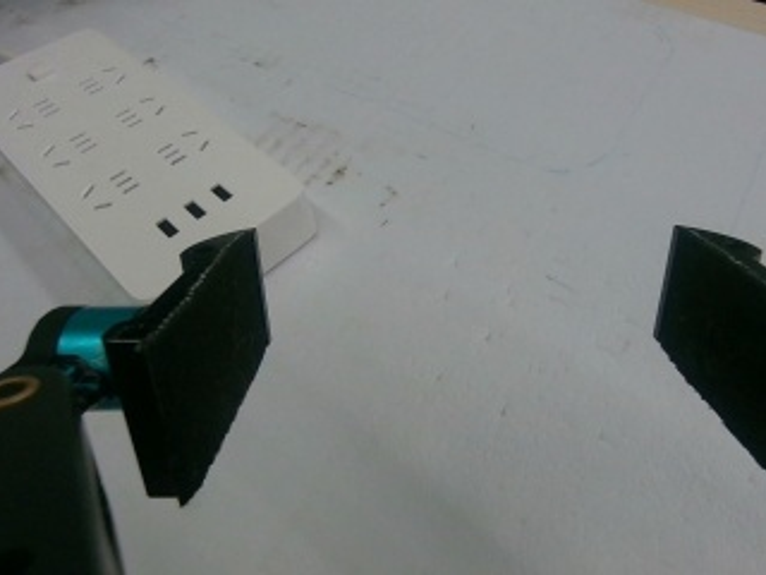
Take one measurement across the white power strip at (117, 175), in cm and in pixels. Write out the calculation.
Actual size: about 8.7 cm
Edge pixels: (67, 221), (195, 106)
Apparent size = sqrt((195 - 67)^2 + (221 - 106)^2) = 172 px
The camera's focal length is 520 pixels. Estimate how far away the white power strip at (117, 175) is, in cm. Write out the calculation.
Depth = focal length * actual size / apparent size = 520 * 8.7 / 172 = 26.3 cm
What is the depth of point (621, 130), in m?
0.296
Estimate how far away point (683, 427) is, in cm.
19.7
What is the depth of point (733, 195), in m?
0.265
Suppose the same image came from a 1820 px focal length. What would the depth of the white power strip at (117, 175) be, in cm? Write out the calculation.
Depth = focal length * actual size / apparent size = 1820 * 8.7 / 172 = 92.1 cm
